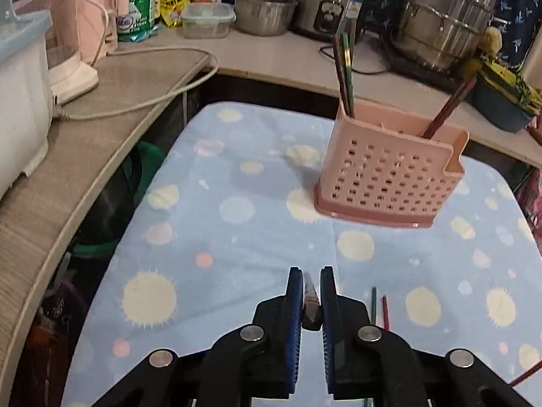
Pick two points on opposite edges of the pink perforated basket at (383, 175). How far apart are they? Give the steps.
Real size ≈ 15.7 cm
Edge pixels: (377, 224), (409, 113)
Size in pixels = √((409 − 377)² + (224 − 113)²) = 116 px
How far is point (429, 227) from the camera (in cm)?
42.7
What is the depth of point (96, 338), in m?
0.22
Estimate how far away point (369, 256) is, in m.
0.37
